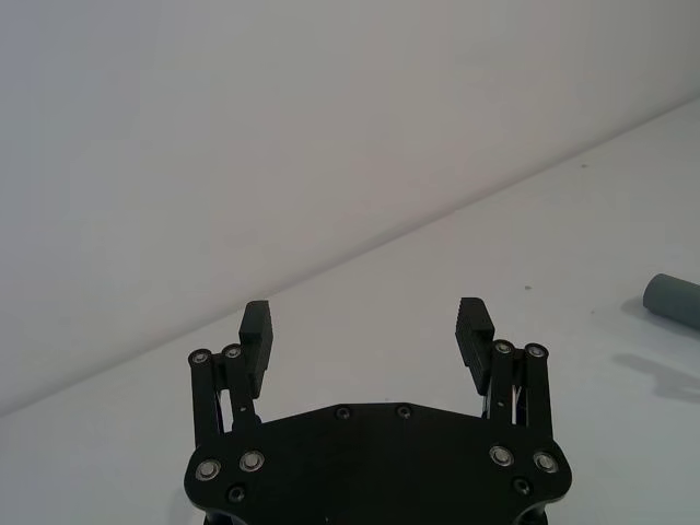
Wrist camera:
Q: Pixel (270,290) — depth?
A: 42.0 cm.
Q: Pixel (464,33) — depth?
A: 40.7 cm.
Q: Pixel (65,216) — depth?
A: 31.1 cm.
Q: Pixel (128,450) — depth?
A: 30.5 cm.
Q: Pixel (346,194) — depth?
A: 41.7 cm.
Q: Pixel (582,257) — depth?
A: 35.0 cm.
